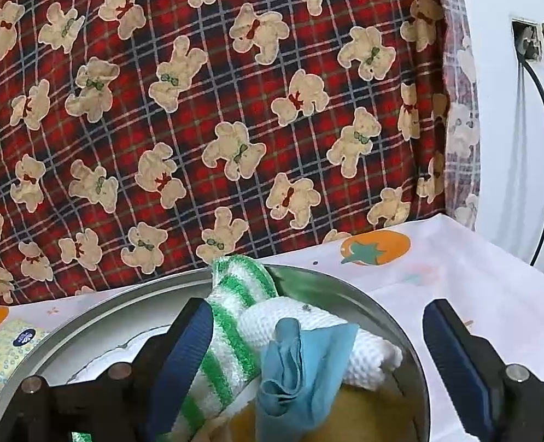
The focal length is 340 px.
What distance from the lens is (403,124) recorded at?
39.9 centimetres

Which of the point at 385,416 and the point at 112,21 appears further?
the point at 112,21

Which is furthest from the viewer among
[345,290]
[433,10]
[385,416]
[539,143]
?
[539,143]

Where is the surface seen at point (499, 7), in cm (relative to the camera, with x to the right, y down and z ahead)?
(35.4, -34.9, 36.5)

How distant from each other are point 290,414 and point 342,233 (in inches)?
13.66

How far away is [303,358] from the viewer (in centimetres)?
14.2

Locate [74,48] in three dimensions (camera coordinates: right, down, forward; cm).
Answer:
(-23.9, -19.6, 30.6)

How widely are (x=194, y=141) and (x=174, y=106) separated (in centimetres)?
4.7

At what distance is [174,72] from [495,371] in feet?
1.252

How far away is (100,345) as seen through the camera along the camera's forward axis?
25.8 cm

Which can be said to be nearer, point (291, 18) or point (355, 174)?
point (291, 18)

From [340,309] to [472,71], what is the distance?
0.350 m

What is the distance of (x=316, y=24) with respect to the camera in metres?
0.352

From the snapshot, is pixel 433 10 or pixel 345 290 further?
pixel 433 10

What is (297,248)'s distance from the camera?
0.450 m

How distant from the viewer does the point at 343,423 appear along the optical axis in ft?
0.438

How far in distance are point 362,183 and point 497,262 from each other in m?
0.200

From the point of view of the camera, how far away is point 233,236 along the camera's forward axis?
433 millimetres

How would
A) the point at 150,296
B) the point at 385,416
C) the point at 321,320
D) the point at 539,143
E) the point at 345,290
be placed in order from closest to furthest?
the point at 385,416 < the point at 321,320 < the point at 345,290 < the point at 150,296 < the point at 539,143

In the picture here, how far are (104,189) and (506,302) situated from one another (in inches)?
17.92

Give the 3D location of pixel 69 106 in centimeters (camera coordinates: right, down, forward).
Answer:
(-24.3, -13.0, 32.6)

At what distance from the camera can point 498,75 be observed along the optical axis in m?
0.402

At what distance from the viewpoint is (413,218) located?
1.471 ft
